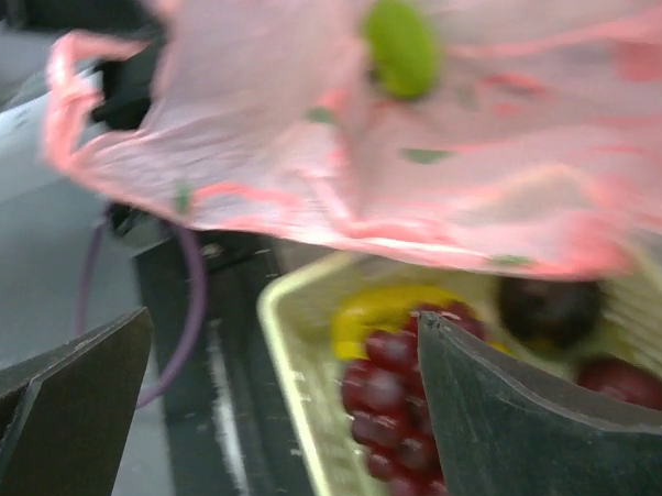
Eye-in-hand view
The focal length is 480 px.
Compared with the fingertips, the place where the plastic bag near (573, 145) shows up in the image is higher.
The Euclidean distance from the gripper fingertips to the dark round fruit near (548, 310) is 200 mm.
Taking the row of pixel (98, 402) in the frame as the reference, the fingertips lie above it.
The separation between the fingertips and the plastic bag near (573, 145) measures 255 mm.
